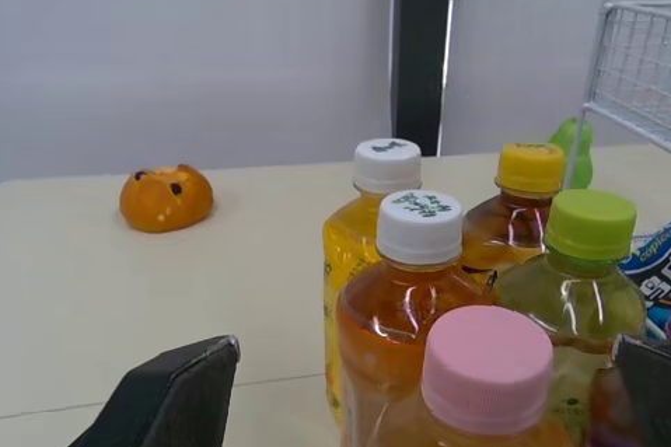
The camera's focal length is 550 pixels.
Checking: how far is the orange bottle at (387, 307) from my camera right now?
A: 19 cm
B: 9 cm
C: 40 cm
A: 19 cm
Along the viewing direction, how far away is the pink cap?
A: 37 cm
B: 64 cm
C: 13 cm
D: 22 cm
C: 13 cm
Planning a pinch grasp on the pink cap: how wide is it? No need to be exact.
3 cm.
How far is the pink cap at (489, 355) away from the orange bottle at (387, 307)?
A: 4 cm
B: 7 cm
B: 7 cm
